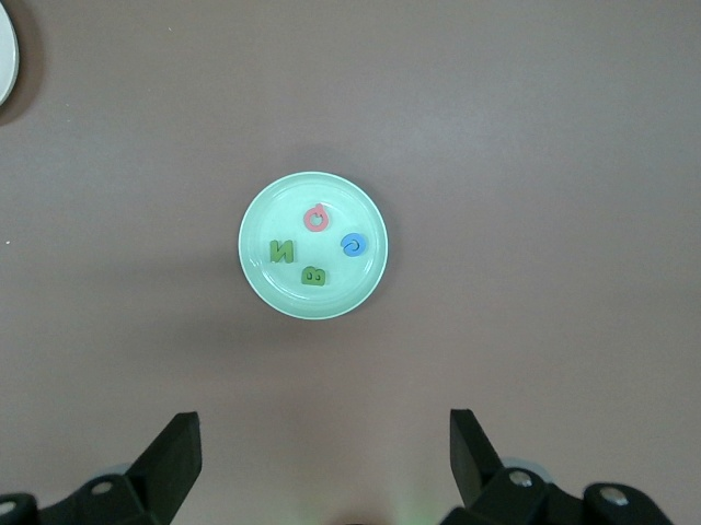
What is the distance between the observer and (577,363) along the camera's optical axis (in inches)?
23.95

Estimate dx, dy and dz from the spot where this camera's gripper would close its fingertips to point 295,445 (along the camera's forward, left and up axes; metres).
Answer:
(0.476, 0.077, -0.215)

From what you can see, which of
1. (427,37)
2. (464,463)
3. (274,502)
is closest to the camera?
(464,463)

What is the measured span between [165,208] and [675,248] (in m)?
0.703

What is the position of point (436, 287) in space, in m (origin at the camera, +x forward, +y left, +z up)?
(0.593, -0.116, -0.032)

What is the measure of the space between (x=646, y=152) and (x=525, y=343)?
303 millimetres

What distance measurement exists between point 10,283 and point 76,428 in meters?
0.236

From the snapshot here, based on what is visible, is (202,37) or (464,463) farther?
(202,37)

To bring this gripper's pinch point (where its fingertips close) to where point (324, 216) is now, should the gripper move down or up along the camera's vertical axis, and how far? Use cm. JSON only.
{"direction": "up", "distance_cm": 12.5}

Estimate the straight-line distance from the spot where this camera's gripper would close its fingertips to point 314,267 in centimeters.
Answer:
42.8

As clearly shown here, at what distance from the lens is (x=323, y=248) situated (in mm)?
582

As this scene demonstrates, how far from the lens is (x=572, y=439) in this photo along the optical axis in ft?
2.063

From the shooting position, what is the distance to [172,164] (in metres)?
0.571

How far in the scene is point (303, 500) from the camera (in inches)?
25.80

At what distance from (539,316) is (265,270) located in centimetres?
39.0

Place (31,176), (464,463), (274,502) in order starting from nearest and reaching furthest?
(464,463) → (31,176) → (274,502)

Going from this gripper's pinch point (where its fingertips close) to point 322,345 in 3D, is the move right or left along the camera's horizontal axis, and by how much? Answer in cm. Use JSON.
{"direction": "left", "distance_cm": 3.3}

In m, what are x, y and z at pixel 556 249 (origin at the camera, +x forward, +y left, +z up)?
(0.581, -0.280, 0.020)

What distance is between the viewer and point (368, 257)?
579 mm

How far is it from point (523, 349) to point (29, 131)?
0.747 meters

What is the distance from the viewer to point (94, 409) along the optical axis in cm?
63.5

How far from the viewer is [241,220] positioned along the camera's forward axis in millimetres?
583

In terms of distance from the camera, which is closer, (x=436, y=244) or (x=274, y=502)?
(x=436, y=244)

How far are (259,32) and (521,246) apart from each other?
1.472 ft

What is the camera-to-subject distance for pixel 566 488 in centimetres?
64.3

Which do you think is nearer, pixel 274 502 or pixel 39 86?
pixel 39 86

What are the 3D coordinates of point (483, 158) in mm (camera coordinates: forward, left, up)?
(562, -173, 142)
